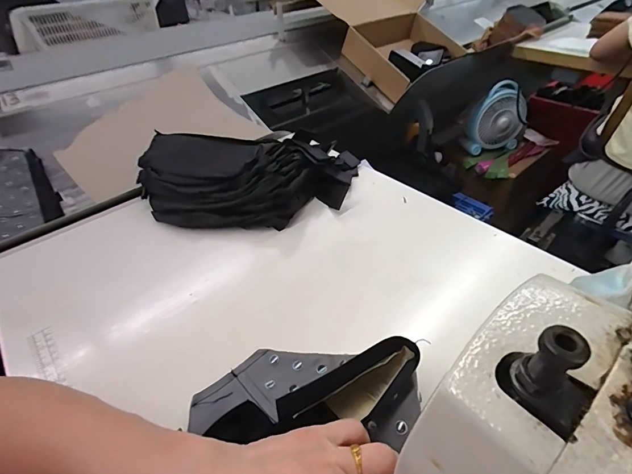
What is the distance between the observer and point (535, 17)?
1.379 meters

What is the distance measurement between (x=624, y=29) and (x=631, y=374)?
1.317 metres

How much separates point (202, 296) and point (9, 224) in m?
0.372

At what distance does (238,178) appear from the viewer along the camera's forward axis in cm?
49.2

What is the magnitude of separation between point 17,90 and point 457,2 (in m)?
1.829

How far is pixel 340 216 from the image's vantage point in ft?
1.702

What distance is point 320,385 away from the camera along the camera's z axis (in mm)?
271

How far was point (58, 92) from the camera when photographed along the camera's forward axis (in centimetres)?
72.5

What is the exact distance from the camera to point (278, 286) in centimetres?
47.8

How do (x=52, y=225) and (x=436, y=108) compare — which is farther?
(x=436, y=108)

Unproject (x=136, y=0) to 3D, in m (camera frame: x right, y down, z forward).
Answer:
(-0.644, -0.848, 1.266)

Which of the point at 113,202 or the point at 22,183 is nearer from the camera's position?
the point at 113,202

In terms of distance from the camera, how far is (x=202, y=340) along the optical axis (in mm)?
457

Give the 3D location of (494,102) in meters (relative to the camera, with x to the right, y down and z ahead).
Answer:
(0.668, -0.502, 1.319)

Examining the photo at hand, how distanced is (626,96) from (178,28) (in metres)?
1.460

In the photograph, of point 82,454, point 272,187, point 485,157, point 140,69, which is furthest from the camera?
point 485,157

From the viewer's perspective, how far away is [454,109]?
5.621 feet

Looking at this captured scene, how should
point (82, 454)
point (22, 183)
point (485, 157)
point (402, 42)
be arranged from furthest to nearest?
point (485, 157), point (402, 42), point (22, 183), point (82, 454)

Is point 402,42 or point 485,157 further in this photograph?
point 485,157

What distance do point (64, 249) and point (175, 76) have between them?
21.52 inches

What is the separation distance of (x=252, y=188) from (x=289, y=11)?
2.838 feet

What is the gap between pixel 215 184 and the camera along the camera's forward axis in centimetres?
50.7

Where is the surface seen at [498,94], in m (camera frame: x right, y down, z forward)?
(0.674, -0.527, 1.301)
